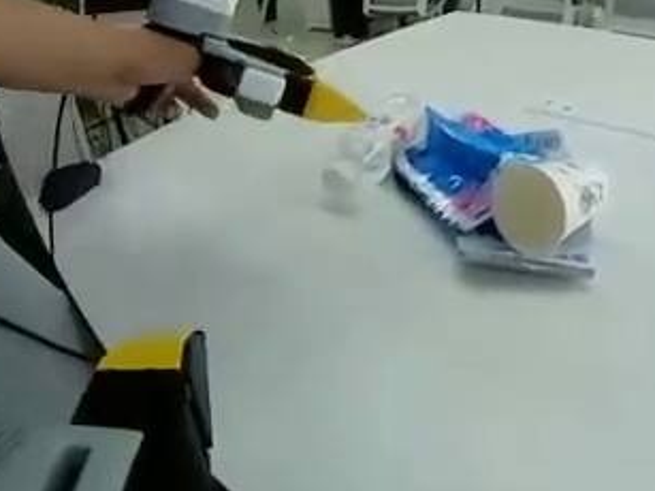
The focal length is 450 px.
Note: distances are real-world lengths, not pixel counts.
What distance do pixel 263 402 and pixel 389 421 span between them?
0.266 feet

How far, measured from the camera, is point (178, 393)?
3.58 inches

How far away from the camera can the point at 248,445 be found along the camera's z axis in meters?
0.26

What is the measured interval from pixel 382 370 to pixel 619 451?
156 mm

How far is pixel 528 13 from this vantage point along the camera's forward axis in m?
2.16

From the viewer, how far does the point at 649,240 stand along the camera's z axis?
322 millimetres

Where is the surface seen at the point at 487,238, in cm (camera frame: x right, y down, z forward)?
(12.7, -0.4, 34.6)

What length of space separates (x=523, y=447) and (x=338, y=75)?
2.246 ft

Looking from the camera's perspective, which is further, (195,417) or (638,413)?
(638,413)

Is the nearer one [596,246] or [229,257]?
[596,246]

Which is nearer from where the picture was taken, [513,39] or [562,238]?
[562,238]

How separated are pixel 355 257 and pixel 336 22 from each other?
3.86 m

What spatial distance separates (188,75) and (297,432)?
0.814 feet

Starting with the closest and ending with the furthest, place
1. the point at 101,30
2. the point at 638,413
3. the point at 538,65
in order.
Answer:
1. the point at 638,413
2. the point at 101,30
3. the point at 538,65

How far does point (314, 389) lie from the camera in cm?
28.6

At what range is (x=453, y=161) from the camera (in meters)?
0.40

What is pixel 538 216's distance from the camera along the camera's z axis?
298 millimetres

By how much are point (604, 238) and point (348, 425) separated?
26.6 cm

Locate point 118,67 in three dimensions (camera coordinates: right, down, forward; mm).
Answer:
(-152, -109, 272)

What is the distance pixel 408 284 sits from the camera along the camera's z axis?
13.64 inches

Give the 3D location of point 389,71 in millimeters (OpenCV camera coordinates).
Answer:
(103, -306, 750)

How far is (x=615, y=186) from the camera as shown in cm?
39.0

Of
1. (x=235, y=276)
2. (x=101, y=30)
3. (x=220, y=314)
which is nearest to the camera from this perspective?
(x=101, y=30)
